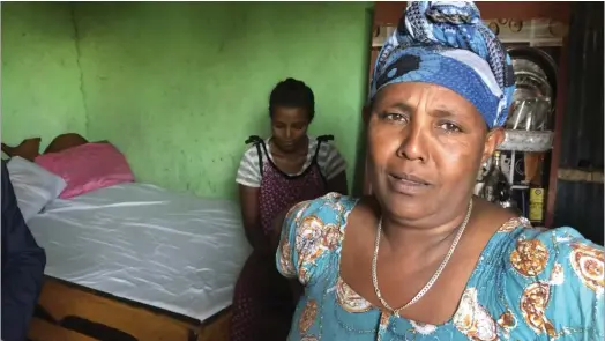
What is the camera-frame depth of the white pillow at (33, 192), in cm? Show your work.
Opposite edges: (9, 159), (47, 204)
Actual size parallel to the image plane ≈ 28.9 cm
Size in the image = sqrt((47 - 9)^2 + (204 - 159)^2) = 59 px
Focal length ≈ 540 px
Depth = focal length * actual size / size in the image = 540 * 28.9 / 59 = 264.5 cm
